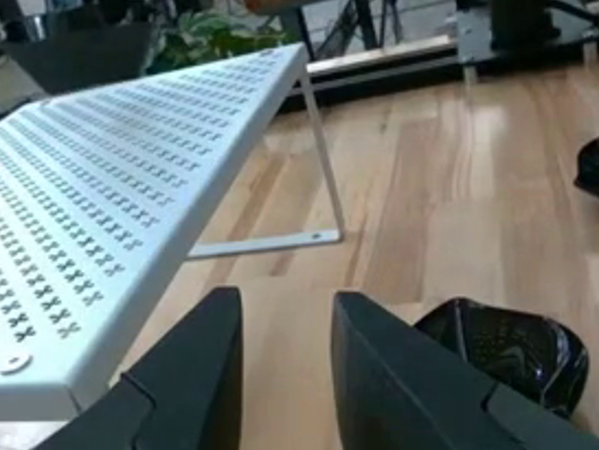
### From the camera, how far is the spot at x=86, y=415?
(a) 6.5 cm
(b) 4.0 cm
(a) 6.5 cm

### the depth at the spot at x=281, y=233?
(a) 51.4 cm
(b) 28.6 cm
(a) 51.4 cm

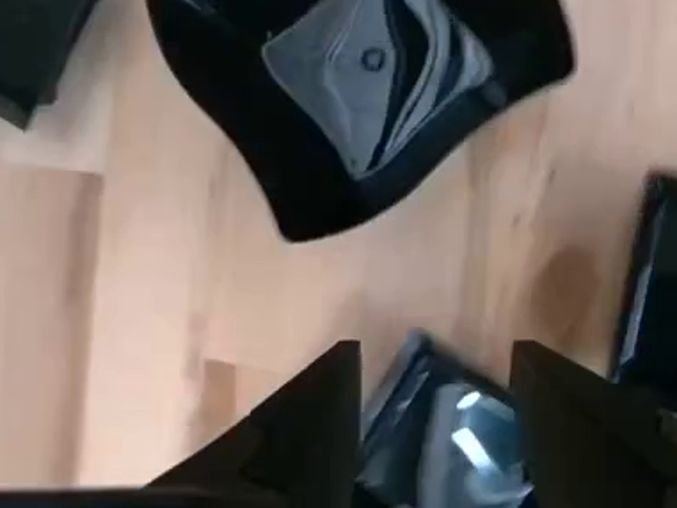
### From the camera, how far is the spot at x=516, y=176?
(a) 16.7 cm
(b) 36.5 cm
(a) 16.7 cm

### the depth at the spot at x=525, y=123?
(a) 30.8 cm
(b) 16.6 cm
(b) 16.6 cm

